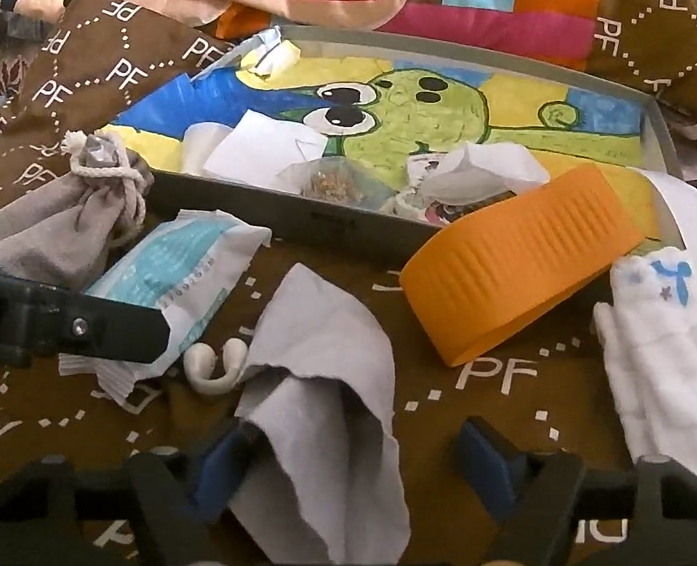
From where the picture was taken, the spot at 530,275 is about 14.7 cm away.
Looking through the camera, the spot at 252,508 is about 11.7 cm away.
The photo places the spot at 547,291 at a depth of 14.6 cm.
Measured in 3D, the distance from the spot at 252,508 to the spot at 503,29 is 38.8 cm.
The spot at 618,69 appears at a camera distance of 34.0 cm.
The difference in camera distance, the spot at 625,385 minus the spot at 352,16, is -23.8 cm.
